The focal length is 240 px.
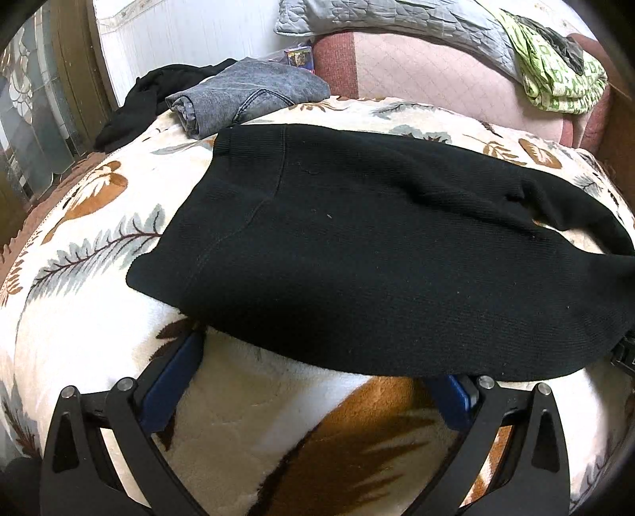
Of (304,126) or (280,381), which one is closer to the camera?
(280,381)

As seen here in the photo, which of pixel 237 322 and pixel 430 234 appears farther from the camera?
pixel 430 234

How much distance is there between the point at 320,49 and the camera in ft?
1.309

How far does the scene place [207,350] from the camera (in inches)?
4.11

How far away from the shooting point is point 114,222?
0.559ft

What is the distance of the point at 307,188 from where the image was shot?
0.167 metres

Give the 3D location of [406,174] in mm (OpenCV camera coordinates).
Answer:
(71, -59, 154)

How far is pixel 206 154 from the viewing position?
0.699ft

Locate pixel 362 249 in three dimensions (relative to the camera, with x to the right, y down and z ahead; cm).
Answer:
(3.0, -0.5, 12.6)

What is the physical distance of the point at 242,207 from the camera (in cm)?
15.6

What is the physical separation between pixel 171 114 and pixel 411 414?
1.939ft

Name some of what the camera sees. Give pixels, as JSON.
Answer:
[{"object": "leaf-print blanket", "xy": [91, 317]}]

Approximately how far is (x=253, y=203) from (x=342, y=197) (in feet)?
0.194

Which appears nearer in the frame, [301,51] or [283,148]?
[283,148]

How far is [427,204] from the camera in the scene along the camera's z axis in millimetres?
147

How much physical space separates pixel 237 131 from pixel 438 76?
1.596 ft

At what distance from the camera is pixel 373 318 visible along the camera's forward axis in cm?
9.5

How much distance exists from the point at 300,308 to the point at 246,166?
0.138 metres
